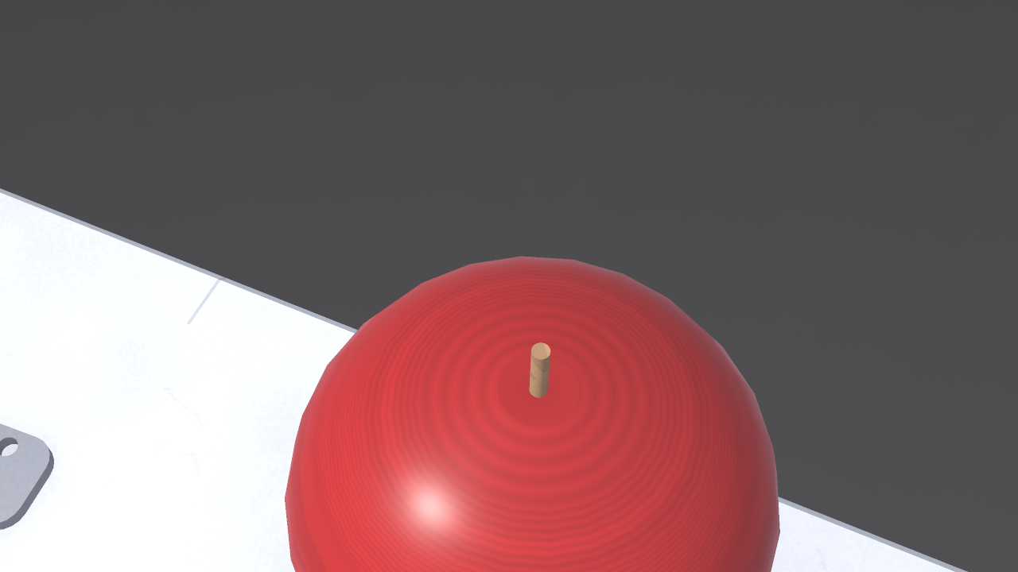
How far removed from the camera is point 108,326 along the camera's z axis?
256 millimetres

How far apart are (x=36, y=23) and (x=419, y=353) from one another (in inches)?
48.56

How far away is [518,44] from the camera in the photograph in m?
1.267

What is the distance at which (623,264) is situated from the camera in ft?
3.662

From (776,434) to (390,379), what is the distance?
0.888 metres

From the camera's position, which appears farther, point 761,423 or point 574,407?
point 761,423

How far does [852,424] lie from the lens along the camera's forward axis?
1.028 meters

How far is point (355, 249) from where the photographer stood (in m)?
1.122

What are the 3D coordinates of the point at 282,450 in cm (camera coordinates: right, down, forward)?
(-4.4, 3.2, 24.1)

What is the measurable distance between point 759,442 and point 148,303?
13.8 centimetres

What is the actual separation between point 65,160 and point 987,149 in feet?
2.897

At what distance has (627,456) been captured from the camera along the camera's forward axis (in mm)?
164

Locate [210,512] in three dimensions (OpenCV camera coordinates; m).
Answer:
(-0.056, 0.043, 0.233)

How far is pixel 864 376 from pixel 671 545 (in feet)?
3.064

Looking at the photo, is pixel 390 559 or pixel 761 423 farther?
pixel 761 423

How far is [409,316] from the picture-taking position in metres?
0.182

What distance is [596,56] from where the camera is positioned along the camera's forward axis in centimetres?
125.9

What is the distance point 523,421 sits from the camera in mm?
165

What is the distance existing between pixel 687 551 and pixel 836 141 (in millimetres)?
1089

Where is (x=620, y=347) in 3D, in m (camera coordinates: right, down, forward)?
(0.016, 0.009, 0.174)
